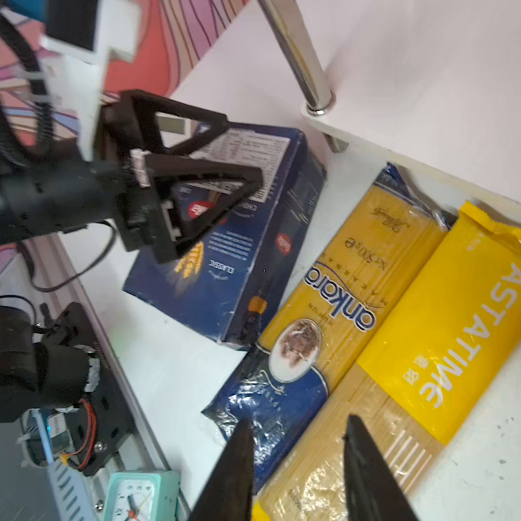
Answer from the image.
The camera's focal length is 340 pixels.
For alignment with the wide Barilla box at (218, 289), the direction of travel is left.
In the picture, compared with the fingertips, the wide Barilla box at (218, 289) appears higher.
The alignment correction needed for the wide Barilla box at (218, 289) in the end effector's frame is 7.1 centimeters to the left and 8.6 centimeters down.
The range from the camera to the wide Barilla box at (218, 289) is 30.5 centimeters.
